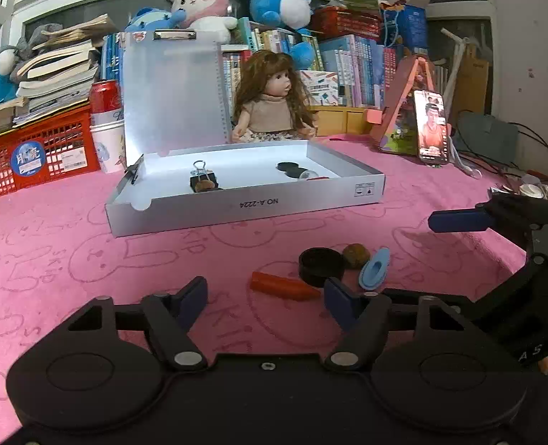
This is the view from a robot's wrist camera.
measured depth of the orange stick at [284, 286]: 6.6 in.
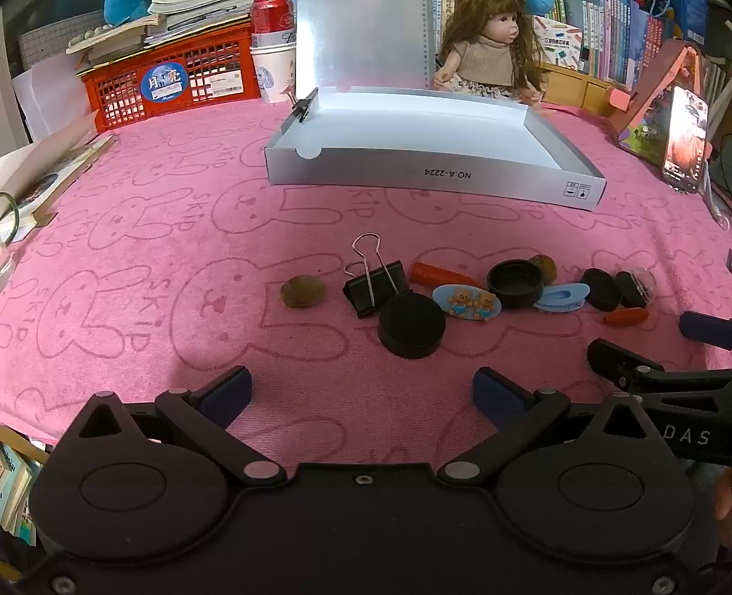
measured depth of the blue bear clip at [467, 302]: 6.9 in.
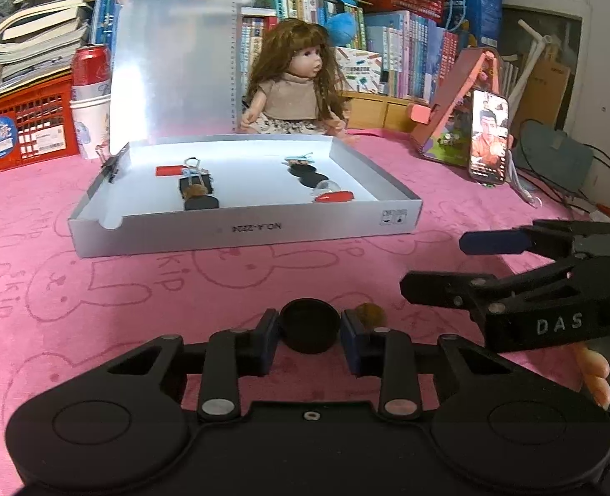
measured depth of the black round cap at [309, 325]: 6.4 in.
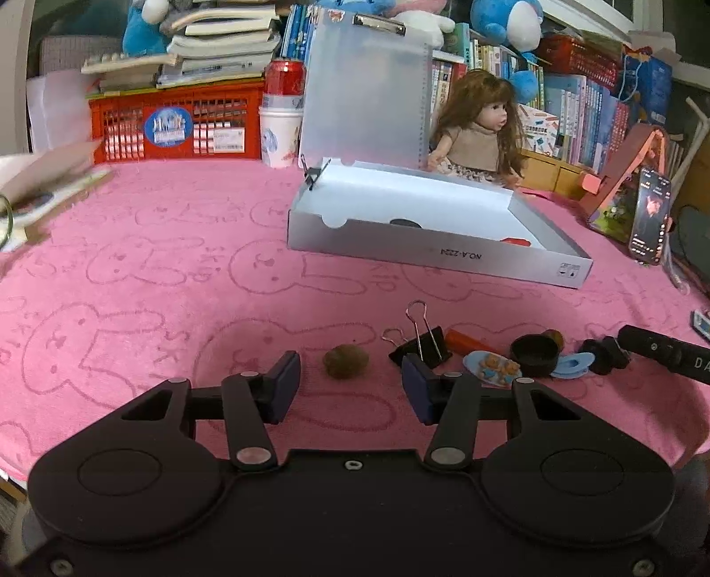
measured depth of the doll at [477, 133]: 20.4 in.
